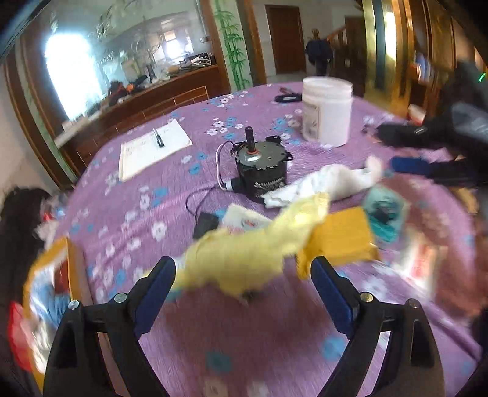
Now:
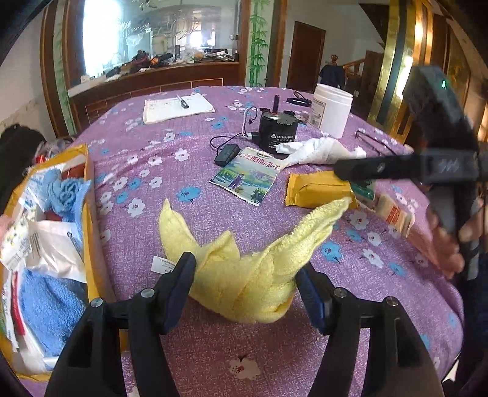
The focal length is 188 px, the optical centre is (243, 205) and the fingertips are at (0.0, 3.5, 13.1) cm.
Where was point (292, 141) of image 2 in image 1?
[283, 184]
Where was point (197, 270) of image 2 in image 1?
out of view
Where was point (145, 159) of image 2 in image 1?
[123, 244]
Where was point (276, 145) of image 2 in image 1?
[263, 195]
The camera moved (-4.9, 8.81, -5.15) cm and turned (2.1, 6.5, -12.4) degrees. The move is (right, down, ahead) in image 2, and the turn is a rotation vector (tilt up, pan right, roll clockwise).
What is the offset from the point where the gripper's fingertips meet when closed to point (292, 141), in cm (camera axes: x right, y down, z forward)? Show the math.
Match in image 1: (283, 184)
Lens distortion: too large to triangulate
Estimated depth ≈ 27.3 cm
Right of the camera ≈ 7.7 cm
Down from the camera ≈ -10.0 cm
Offset = (right, down, depth) - fingertips = (7.7, -10.0, 27.3) - (0.0, 3.5, 13.1) = (7.7, -13.5, 14.2) cm
Is that point where the fingertips would close? no
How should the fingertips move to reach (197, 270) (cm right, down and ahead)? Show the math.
Match in image 1: out of view, so can't triangulate
Estimated depth ≈ 11.1 cm
Right of the camera ≈ -2.9 cm
Down from the camera ≈ 4.1 cm
Offset = (right, down, depth) - fingertips = (-2.9, 4.1, 11.1) - (0.0, 3.5, 13.1) = (-2.9, 0.6, -2.0) cm
Is that point where the fingertips would close? maybe
